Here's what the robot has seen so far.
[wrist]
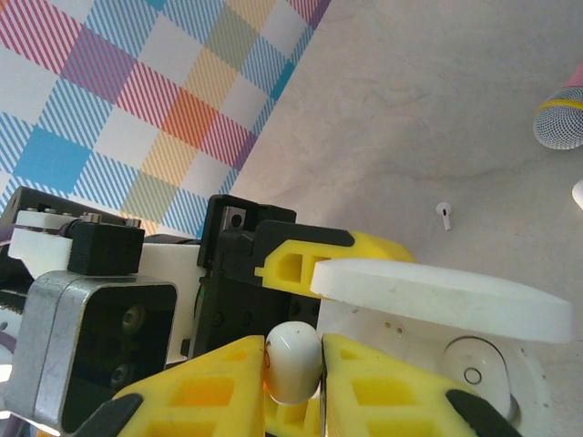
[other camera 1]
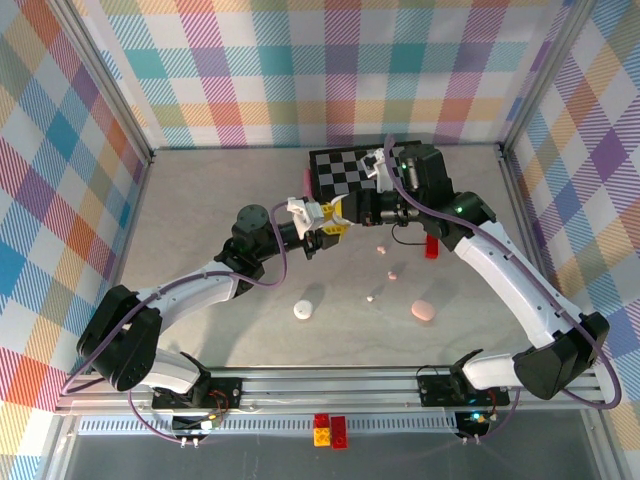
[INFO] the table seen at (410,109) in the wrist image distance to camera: 49.1 centimeters
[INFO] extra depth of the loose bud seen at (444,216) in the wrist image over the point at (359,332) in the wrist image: 29.1 centimeters
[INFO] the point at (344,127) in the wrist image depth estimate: 56.9 centimeters
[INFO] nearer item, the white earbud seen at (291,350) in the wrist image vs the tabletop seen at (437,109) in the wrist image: the white earbud
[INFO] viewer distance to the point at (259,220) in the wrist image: 17.4 centimeters
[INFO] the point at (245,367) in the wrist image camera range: 7.2 centimeters
